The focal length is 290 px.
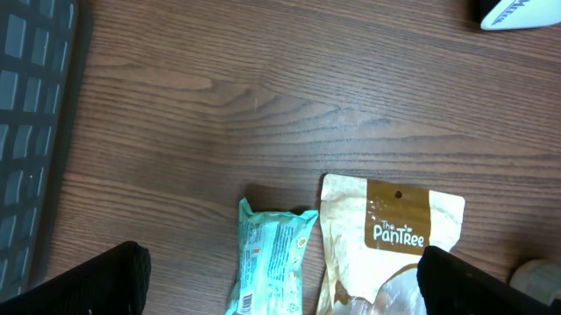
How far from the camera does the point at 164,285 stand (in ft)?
0.985

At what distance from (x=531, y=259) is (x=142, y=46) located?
469 millimetres

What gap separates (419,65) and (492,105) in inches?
3.49

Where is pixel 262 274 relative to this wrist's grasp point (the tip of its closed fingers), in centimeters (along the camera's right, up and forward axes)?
(-1.8, -8.0, 18.3)

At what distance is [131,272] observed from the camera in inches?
3.43

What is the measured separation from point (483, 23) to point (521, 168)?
0.157m

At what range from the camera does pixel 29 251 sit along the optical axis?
248mm

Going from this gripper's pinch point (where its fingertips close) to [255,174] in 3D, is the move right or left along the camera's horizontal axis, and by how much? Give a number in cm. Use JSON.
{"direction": "left", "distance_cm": 2.6}

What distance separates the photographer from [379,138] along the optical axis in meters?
0.294

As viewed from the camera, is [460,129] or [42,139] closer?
[42,139]

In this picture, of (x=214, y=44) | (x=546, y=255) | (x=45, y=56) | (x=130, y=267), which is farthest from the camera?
(x=546, y=255)

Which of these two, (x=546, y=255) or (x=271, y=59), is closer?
(x=271, y=59)

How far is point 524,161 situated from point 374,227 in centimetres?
18.3

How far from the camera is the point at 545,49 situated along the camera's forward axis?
0.959 ft

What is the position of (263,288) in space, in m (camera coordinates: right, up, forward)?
(-0.018, -0.129, 0.281)

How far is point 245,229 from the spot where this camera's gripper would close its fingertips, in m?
0.178

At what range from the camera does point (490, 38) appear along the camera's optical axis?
29.0 centimetres

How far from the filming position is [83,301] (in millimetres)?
68

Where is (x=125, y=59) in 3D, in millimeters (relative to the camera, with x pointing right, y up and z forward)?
(-156, 99, 283)

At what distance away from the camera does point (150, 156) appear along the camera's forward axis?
0.290 metres

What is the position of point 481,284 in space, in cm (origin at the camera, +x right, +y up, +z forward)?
(4.8, -3.0, 6.8)

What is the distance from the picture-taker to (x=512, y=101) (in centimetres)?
29.5

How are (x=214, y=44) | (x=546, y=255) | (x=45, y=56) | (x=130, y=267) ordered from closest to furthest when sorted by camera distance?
1. (x=130, y=267)
2. (x=45, y=56)
3. (x=214, y=44)
4. (x=546, y=255)

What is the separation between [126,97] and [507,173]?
40.4 centimetres

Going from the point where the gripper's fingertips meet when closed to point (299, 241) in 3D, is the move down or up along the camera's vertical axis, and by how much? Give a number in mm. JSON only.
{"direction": "down", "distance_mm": 45}

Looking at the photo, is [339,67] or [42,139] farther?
[339,67]

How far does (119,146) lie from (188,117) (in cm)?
7.6
